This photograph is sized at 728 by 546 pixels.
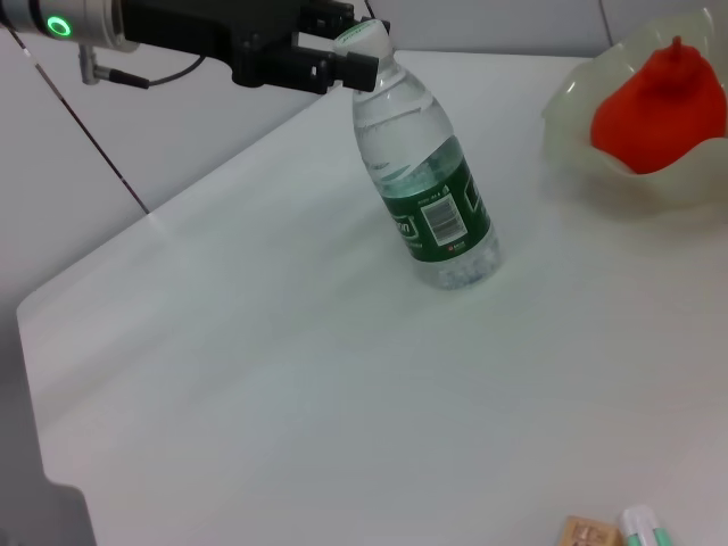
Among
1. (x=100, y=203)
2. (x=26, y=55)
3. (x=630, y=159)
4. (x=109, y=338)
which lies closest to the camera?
(x=630, y=159)

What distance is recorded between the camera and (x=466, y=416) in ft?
1.233

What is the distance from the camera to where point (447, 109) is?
2.399ft

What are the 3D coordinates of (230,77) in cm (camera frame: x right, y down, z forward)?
(-18.2, -25.3, 89.2)

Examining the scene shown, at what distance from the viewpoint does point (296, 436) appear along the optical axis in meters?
0.425

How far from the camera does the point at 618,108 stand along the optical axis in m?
0.455

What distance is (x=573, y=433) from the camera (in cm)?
33.7

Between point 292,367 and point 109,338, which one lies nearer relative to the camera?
point 292,367

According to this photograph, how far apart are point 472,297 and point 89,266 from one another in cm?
54.7

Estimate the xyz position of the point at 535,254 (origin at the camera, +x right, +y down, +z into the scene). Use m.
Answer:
(0.110, -0.013, 0.465)

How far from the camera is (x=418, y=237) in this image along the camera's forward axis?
1.461 ft

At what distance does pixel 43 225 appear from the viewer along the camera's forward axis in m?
0.830

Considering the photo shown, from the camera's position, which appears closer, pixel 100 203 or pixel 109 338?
pixel 109 338

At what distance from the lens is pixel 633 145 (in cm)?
44.8

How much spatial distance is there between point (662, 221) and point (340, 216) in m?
0.295

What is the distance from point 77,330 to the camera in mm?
693

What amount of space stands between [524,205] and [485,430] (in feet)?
0.699

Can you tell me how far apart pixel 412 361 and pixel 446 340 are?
2.5cm

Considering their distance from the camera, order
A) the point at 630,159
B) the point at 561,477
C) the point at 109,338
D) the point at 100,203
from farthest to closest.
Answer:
the point at 100,203
the point at 109,338
the point at 630,159
the point at 561,477

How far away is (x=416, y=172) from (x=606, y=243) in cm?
13.1

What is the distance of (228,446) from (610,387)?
0.240 meters

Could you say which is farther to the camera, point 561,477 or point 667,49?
point 667,49

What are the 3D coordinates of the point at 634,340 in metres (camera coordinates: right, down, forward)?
(0.139, 0.035, 0.367)
